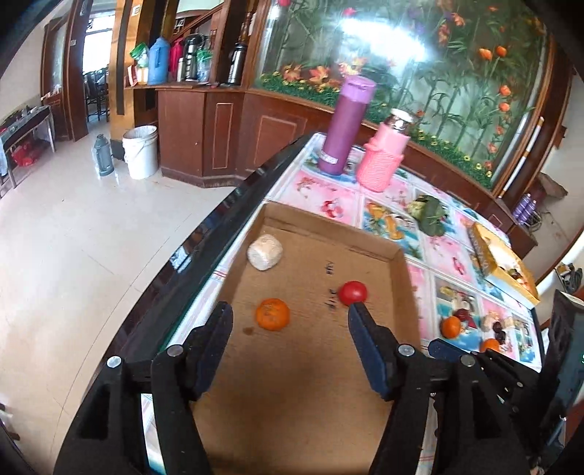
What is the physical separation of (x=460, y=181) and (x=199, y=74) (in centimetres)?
188.2

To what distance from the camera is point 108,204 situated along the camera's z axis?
4.052 ft

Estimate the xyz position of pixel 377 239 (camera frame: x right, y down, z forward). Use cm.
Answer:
(12.0, -1.0, 29.6)

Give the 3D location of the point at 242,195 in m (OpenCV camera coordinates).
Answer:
(-0.079, -0.081, 0.352)

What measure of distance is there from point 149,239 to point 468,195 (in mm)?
2055

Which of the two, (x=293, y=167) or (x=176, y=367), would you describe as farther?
(x=293, y=167)

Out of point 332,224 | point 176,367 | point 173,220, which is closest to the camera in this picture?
point 176,367

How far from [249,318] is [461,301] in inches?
13.99

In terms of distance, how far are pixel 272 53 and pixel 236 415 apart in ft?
5.13

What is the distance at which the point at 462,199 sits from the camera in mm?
1170

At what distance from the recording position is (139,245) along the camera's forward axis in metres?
1.10

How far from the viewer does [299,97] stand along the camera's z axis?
1.13 m

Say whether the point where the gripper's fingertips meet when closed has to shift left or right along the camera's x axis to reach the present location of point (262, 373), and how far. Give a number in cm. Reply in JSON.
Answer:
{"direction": "left", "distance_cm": 2.6}

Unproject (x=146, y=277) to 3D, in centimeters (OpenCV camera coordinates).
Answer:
(-75.3, 16.2, 99.0)

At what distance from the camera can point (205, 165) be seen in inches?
55.99

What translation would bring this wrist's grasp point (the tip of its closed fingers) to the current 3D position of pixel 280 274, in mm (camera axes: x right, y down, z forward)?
(-12, -2, 133)

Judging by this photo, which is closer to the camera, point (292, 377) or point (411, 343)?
point (292, 377)

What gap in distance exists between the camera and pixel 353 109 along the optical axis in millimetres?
368

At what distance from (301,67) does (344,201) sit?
1.13 meters

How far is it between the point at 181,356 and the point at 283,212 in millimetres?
246

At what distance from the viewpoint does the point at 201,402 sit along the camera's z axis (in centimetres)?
14.9

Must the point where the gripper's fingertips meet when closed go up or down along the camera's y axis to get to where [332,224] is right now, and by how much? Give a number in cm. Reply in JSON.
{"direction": "up", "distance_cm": 6.4}

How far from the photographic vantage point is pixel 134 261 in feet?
3.37

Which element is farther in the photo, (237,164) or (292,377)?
(237,164)

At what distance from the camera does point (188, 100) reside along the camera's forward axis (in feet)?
3.50

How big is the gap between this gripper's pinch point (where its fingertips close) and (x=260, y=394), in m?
0.11

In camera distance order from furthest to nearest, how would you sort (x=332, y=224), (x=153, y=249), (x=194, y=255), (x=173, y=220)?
(x=173, y=220) → (x=153, y=249) → (x=332, y=224) → (x=194, y=255)
